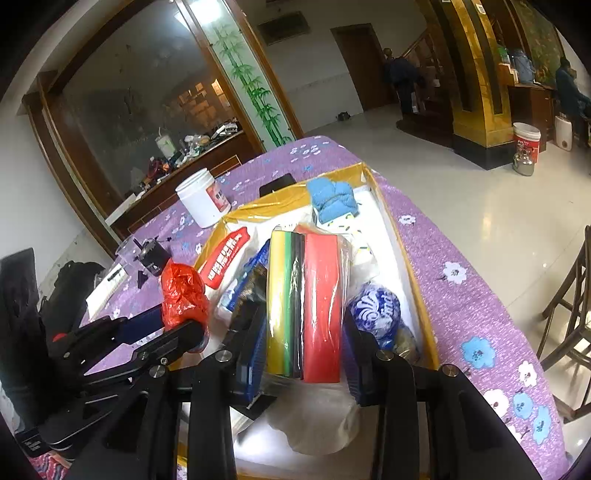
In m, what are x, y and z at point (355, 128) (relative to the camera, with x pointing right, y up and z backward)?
(0.884, 2.050, -3.220)

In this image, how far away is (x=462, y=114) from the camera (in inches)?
50.70

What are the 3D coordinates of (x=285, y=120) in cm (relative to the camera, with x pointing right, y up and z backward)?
(-9.5, 83.4, -124.1)

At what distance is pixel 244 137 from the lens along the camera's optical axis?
113.9 cm

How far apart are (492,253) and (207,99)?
6.063 ft

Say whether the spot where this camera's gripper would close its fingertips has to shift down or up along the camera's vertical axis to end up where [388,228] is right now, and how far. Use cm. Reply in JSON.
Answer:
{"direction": "up", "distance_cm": 6.2}

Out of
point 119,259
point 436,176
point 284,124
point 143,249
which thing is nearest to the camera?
point 143,249

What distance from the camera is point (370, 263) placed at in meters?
0.177

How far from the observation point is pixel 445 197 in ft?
4.364

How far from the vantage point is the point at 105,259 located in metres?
1.390

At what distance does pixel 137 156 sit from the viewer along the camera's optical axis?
3.896 ft

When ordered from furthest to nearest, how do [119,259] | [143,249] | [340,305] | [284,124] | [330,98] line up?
[330,98]
[284,124]
[119,259]
[143,249]
[340,305]

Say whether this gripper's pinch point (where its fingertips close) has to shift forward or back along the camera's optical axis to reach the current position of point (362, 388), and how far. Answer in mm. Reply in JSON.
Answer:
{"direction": "back", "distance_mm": 61}

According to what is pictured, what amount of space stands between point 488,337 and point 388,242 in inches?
5.15

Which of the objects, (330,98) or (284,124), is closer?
(284,124)

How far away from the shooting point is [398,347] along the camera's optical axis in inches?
4.68

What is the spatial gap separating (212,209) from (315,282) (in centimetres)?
38.6

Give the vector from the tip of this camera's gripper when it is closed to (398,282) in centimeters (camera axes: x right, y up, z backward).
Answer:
(7.9, 1.4, -4.6)

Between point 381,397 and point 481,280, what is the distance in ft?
0.490

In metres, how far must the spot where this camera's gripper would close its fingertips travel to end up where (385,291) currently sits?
0.060

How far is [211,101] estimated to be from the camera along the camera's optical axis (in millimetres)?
1076

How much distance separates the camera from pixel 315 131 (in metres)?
3.880

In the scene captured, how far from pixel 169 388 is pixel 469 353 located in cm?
16.3

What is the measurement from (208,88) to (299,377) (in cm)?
151.0

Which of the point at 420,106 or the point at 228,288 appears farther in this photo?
the point at 420,106

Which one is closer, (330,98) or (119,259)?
(119,259)

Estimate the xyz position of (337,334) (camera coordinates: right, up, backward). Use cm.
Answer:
(1.8, -4.0, -10.8)
